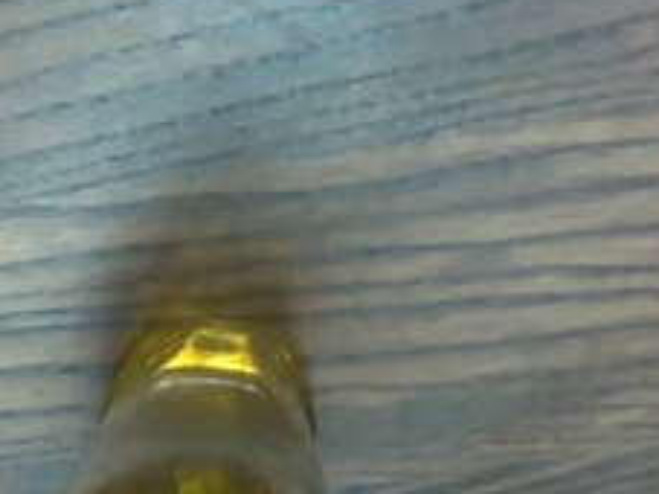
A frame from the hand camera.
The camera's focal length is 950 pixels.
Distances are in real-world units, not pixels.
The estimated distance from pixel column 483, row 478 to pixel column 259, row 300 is 6 cm.
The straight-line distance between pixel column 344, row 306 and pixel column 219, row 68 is 6 cm.
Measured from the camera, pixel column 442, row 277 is 21 cm away.
